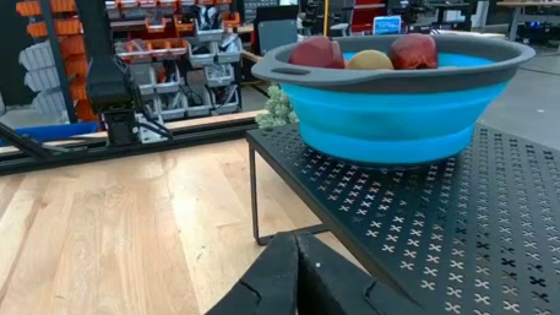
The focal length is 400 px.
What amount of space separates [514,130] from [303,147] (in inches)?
133.79

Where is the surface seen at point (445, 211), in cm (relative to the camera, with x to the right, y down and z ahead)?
(10.4, 3.4, 25.5)

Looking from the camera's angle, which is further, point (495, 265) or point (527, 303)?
point (495, 265)

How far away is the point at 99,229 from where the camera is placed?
49.3cm

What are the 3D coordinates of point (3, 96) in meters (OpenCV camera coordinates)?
(-2.536, -0.562, 3.468)

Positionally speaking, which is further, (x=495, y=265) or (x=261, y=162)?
(x=261, y=162)

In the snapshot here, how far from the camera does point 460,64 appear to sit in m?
0.38

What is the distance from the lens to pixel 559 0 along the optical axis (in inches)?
200.28

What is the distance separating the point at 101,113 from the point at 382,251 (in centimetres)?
63.7

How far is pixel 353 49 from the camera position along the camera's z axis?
418mm

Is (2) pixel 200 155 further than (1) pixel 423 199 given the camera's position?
Yes

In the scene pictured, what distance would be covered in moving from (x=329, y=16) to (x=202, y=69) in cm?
169.9

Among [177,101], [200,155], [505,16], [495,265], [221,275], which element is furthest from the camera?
[505,16]

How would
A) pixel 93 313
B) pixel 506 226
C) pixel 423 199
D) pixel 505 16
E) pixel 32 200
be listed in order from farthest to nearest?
pixel 505 16 > pixel 32 200 > pixel 93 313 > pixel 423 199 > pixel 506 226

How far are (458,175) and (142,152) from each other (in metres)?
0.59

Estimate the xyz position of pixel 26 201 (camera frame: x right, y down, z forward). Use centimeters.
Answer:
(-38.5, 6.7, 57.0)

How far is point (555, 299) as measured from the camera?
0.18 meters

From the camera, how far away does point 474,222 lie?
24.2cm

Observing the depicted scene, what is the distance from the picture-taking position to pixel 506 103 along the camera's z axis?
3.91m

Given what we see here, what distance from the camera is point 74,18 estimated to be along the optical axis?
2386 millimetres

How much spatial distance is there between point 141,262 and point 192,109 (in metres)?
2.02

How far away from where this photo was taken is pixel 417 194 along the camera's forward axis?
0.28 meters
